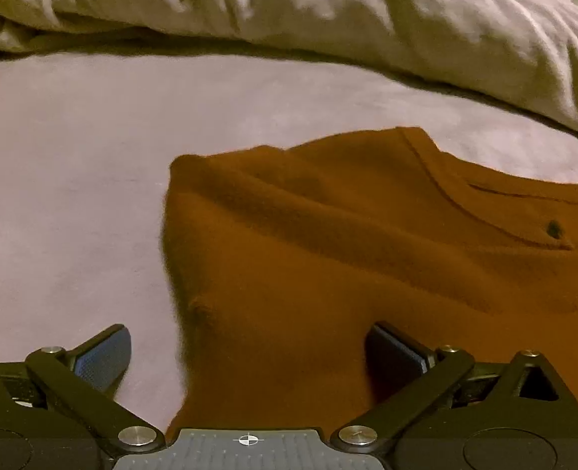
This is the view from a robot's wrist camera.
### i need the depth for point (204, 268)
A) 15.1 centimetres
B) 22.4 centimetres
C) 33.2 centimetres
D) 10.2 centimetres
A

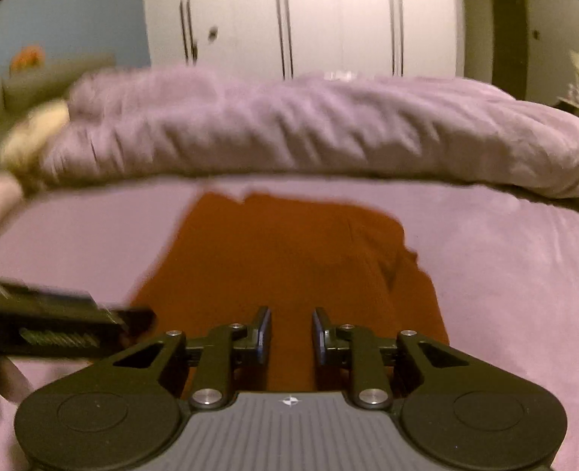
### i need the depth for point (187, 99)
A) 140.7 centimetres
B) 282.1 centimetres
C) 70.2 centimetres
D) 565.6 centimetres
C

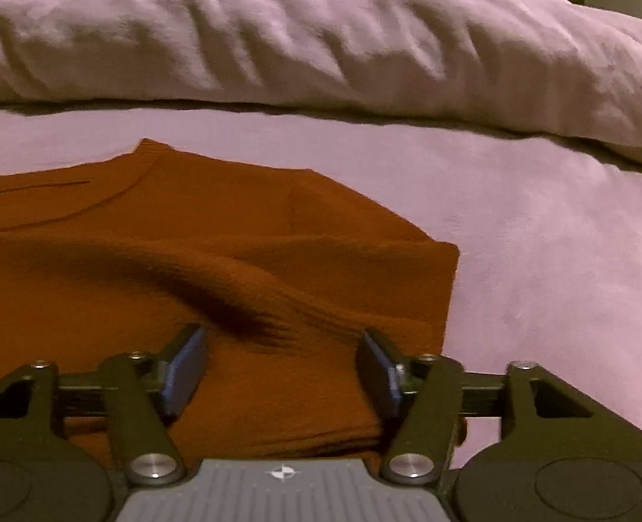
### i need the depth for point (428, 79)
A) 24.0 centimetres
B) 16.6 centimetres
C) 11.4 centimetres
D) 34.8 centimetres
D

